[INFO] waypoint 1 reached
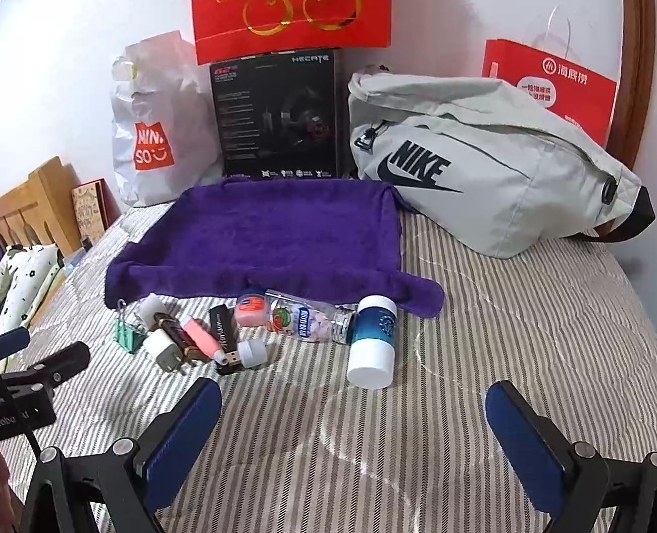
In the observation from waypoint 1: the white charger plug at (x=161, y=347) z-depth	24.9 centimetres
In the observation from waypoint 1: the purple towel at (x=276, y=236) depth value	39.6 centimetres
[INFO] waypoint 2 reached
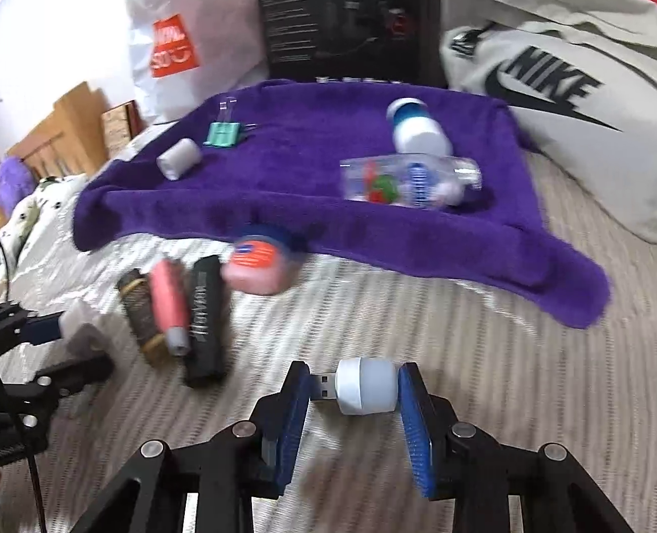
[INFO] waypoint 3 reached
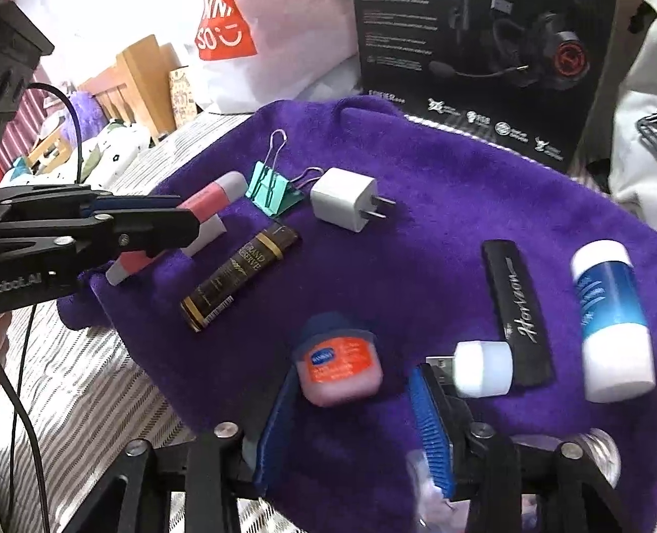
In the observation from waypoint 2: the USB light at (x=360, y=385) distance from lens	10.4 centimetres
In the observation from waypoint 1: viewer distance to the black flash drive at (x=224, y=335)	27.3 centimetres
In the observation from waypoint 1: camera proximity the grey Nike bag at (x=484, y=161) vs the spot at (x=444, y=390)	The spot at (x=444, y=390)
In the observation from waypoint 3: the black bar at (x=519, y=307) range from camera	12.1 centimetres
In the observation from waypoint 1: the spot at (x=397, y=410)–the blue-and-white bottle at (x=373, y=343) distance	5.6 centimetres
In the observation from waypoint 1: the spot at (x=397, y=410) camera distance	21.4 centimetres
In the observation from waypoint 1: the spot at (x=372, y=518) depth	15.2 centimetres
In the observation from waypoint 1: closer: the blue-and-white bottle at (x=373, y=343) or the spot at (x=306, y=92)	The blue-and-white bottle at (x=373, y=343)
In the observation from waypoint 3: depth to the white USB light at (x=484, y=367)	9.9 centimetres
